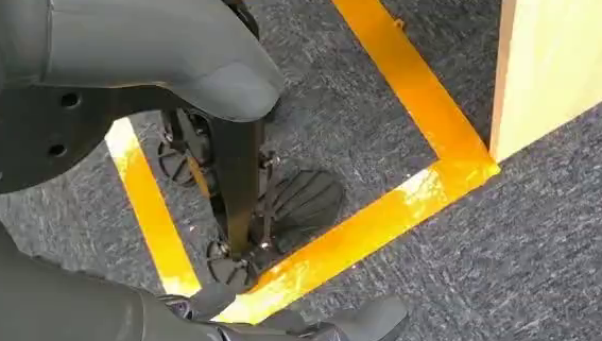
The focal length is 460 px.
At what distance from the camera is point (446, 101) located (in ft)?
2.215

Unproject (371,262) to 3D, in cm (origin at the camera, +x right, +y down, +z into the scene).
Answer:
(9.7, 13.0, 64.1)

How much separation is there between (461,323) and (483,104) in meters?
0.301

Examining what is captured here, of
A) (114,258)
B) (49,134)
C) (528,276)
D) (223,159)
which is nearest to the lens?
(49,134)

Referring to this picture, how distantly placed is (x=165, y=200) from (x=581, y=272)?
62.3 centimetres

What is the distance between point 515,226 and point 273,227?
327 millimetres

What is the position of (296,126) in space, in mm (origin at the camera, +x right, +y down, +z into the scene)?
(-8, -69, 740)

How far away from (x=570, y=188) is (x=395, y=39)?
330 mm

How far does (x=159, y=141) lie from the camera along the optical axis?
0.828 meters

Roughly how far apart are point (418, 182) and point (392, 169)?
0.042 metres

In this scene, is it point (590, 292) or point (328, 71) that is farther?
point (328, 71)

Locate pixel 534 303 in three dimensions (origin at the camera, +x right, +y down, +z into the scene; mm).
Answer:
(286, 164, 564)

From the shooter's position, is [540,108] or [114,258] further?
[114,258]

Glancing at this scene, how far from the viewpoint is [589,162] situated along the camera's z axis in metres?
0.592

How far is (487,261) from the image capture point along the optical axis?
0.595 m

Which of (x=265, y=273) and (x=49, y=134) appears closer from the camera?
(x=49, y=134)

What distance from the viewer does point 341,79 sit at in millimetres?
741

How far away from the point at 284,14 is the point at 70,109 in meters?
0.652

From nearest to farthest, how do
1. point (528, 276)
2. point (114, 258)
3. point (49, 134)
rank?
point (49, 134) < point (528, 276) < point (114, 258)

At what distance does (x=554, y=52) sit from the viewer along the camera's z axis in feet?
1.323

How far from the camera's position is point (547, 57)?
407mm

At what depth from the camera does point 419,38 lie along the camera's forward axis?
0.718 meters

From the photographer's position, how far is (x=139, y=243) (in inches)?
30.50
